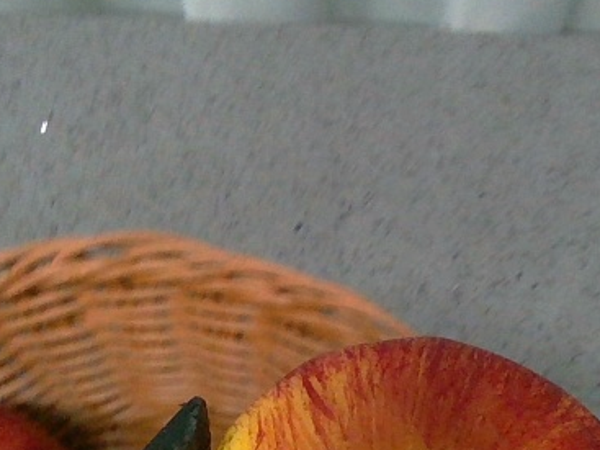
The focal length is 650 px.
**Question:** Is the camera closer to the spot at pixel (192, 321) than to the spot at pixel (470, 126)?
a: No
b: Yes
**Answer:** b: Yes

**Question:** From where this photo was taken, how far away is the spot at pixel (363, 283)?
a: 6.3 centimetres
b: 25.2 centimetres
c: 12.6 centimetres
d: 3.1 centimetres
**Answer:** b: 25.2 centimetres

**Question:** Which is further off, the spot at pixel (182, 306) or the spot at pixel (192, 198)?
a: the spot at pixel (182, 306)
b: the spot at pixel (192, 198)
**Answer:** b: the spot at pixel (192, 198)

**Question:** how far is it the spot at pixel (182, 306) to the spot at pixel (18, 383)
a: 24.1 centimetres
b: 2.7 centimetres
c: 5.6 centimetres
d: 11.6 centimetres
**Answer:** c: 5.6 centimetres

**Question:** Guess how far the spot at pixel (295, 31) is from the lens.
a: 21.5 centimetres
b: 35.5 centimetres
c: 58.6 centimetres
d: 96.6 centimetres
**Answer:** b: 35.5 centimetres

